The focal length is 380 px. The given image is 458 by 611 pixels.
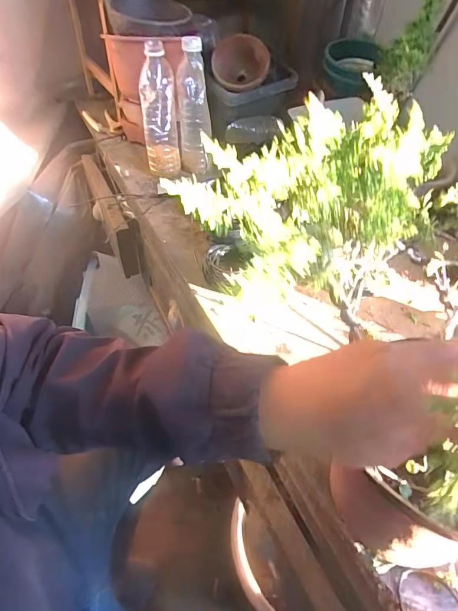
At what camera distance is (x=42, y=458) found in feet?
1.17

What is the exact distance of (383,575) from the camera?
293 mm

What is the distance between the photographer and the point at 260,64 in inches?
26.60

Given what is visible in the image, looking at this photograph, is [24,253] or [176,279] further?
[24,253]

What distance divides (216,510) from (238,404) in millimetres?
737

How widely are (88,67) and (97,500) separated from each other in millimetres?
827

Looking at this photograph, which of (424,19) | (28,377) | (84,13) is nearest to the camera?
(28,377)

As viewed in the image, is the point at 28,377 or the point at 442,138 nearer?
the point at 442,138

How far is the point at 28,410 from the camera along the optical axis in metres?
0.29

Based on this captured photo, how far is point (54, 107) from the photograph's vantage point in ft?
2.85

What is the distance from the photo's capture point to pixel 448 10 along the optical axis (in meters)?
0.71

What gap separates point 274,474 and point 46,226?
2.387 feet

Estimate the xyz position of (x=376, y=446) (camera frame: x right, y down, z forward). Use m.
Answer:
(0.079, 0.075, 0.202)

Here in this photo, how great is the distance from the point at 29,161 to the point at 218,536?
887 mm

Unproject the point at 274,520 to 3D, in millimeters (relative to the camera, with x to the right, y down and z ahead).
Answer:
(46, 220, 389)

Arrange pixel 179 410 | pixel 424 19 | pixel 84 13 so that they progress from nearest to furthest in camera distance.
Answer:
1. pixel 179 410
2. pixel 424 19
3. pixel 84 13

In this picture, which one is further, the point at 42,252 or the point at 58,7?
the point at 42,252

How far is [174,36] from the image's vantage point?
0.57 meters

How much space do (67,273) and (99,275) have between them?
0.07 m

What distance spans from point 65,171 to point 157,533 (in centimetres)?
80.7

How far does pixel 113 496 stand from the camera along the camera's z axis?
0.54m

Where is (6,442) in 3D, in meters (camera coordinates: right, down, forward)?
(-0.167, 0.103, 0.285)

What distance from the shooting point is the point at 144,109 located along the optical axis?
0.60 metres
